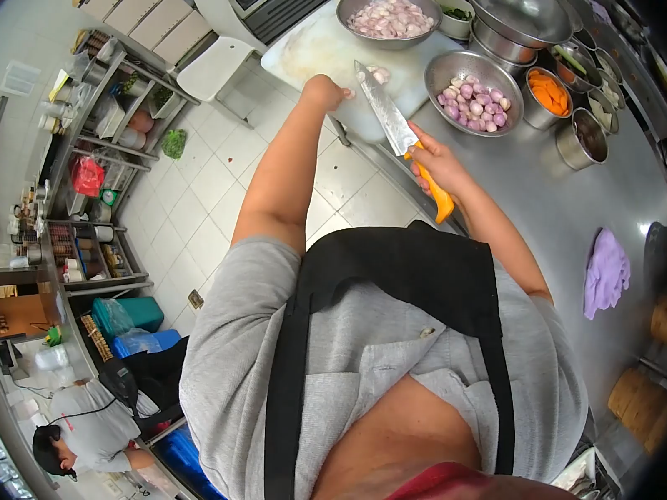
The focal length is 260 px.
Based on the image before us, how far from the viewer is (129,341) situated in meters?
1.070

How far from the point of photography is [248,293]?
20.4 cm

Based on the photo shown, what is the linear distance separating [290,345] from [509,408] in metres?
0.170

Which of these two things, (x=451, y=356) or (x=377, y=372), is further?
(x=451, y=356)

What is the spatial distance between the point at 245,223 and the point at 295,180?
0.085 m

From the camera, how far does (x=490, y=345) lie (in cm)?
16.6

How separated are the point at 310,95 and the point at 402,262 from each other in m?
0.308

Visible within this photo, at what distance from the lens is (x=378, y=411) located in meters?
0.147

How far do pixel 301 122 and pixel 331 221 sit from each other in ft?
3.343

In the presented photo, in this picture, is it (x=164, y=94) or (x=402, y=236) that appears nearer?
(x=402, y=236)

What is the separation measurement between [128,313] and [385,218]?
1.565 m

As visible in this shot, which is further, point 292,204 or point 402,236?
point 292,204

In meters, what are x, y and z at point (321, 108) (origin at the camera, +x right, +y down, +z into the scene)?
(-0.016, -0.221, 0.362)

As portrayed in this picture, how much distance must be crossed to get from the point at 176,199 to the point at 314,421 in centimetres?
189.4

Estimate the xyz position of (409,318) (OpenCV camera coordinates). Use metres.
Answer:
(0.062, 0.055, 0.198)

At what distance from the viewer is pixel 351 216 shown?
1.326m

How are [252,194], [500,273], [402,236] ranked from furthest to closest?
[252,194]
[402,236]
[500,273]

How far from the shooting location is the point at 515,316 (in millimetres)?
185

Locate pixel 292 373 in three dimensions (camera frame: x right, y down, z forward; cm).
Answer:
(-2.6, 8.1, 15.4)

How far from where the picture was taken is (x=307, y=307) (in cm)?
19.5

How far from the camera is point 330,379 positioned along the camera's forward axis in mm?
140

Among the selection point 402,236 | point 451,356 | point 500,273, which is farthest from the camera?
point 402,236

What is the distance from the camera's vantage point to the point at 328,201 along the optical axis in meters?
1.344
